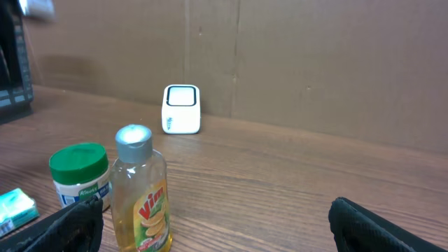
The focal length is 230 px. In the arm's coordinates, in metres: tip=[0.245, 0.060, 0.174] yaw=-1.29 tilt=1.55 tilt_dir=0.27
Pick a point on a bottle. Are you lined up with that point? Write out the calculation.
Bottle: at (138, 200)
Where the gripper would land if lowered vertically: below the picture
Gap right in the picture ~ -0.074 m
Gap up in the picture ~ 0.093 m
Picture right, in the arm's axes = (cos(yaw), sin(yaw)) = (cos(-1.29), sin(-1.29)) = (0.277, -0.961)
Picture up, in the arm's axes = (-sin(yaw), cos(yaw)) = (0.961, 0.277)
Move = gap right * picture right + gap up * picture up = -0.074 * (0.277, -0.961) + 0.093 * (0.961, 0.277) = (0.069, 0.097) m
Target = tip + move = (0.245, 0.060) + (0.069, 0.097) = (0.314, 0.157) m
Length of the move = sqrt(0.069**2 + 0.097**2) = 0.119 m
Lined up (within 0.02 m)? 0.119 >= 0.02, so no
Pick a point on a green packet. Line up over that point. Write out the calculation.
Green packet: at (17, 205)
Where the gripper would land if lowered vertically: below the picture
Gap right in the picture ~ -0.257 m
Gap up in the picture ~ 0.148 m
Picture right, in the arm's axes = (cos(yaw), sin(yaw)) = (cos(-1.29), sin(-1.29)) = (0.277, -0.961)
Picture up, in the arm's axes = (-sin(yaw), cos(yaw)) = (0.961, 0.277)
Move = gap right * picture right + gap up * picture up = -0.257 * (0.277, -0.961) + 0.148 * (0.961, 0.277) = (0.071, 0.288) m
Target = tip + move = (0.245, 0.060) + (0.071, 0.288) = (0.316, 0.348) m
Length of the move = sqrt(0.071**2 + 0.288**2) = 0.297 m
Lined up to begin with (within 0.02 m)? 0.297 >= 0.02, so no
